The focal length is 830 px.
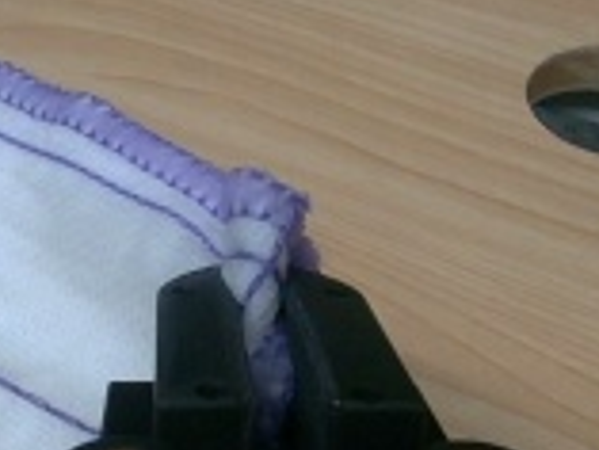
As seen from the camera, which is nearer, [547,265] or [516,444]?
[516,444]

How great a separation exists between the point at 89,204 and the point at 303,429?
4.5 cm

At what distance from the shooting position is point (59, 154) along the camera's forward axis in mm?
114

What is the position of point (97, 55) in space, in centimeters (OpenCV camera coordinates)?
(-6.8, -5.7, 27.7)

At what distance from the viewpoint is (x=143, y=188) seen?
10.7cm

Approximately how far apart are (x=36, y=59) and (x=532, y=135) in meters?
0.159

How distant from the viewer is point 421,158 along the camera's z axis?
24.4 cm

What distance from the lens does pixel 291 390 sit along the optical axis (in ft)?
0.294

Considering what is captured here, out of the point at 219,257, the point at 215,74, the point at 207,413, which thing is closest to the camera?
the point at 207,413

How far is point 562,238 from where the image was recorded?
0.223 metres

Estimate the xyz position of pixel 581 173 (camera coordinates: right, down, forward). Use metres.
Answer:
(0.074, -0.013, 0.239)

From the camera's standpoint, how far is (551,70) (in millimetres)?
275

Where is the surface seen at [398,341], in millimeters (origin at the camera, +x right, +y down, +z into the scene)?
(23, 28, 201)

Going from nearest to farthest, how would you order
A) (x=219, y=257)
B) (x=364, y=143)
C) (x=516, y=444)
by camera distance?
(x=219, y=257) < (x=516, y=444) < (x=364, y=143)

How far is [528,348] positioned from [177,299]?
0.130 m

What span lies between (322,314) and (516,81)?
19.2 cm

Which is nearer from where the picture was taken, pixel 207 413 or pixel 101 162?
pixel 207 413

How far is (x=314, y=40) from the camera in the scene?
28.1 centimetres

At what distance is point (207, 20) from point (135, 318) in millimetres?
206

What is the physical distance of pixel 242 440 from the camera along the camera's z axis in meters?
0.072

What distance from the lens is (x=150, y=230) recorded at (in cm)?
10.5

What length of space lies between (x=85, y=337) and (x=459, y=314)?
0.407ft

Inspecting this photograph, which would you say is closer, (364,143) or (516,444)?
(516,444)
